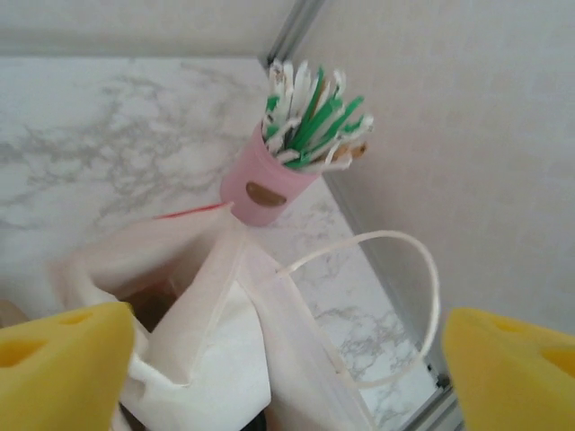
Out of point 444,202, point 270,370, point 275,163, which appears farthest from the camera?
point 444,202

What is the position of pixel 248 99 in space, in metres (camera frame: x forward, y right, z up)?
(0.660, -0.071, 0.216)

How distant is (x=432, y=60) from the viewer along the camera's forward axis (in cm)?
52.1

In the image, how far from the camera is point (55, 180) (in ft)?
1.45

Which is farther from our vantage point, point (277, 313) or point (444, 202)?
point (444, 202)

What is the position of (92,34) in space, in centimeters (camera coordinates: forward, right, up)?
(53.7, -29.9, 27.7)

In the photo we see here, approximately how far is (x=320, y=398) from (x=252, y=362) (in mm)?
58

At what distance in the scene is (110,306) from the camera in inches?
3.38

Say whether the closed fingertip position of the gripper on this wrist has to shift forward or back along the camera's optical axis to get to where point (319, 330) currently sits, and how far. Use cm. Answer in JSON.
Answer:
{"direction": "forward", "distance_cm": 13.9}

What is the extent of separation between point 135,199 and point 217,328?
0.946ft

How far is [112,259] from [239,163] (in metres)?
0.30

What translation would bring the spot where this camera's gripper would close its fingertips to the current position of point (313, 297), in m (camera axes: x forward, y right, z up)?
(0.443, 0.040, -0.098)

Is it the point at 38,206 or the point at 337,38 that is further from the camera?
the point at 337,38

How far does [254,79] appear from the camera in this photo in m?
0.69

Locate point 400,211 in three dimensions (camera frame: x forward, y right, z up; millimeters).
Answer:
(632, 205, 5)

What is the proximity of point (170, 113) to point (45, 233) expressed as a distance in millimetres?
260

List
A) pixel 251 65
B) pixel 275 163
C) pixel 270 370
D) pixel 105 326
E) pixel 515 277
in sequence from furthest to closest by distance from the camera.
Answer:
pixel 251 65, pixel 515 277, pixel 275 163, pixel 270 370, pixel 105 326

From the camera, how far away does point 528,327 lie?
0.08m

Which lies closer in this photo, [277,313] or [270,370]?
[277,313]

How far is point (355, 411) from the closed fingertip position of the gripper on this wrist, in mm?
169

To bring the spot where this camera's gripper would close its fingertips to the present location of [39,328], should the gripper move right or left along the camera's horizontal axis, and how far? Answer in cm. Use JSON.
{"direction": "left", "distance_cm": 5.4}

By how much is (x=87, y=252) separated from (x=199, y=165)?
1.241ft

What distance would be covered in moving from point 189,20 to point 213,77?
9.9 cm

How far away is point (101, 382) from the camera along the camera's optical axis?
0.08m

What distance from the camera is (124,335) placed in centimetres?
9.0

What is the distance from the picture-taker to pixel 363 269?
1.994 ft

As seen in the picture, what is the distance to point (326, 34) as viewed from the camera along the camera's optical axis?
0.67 metres
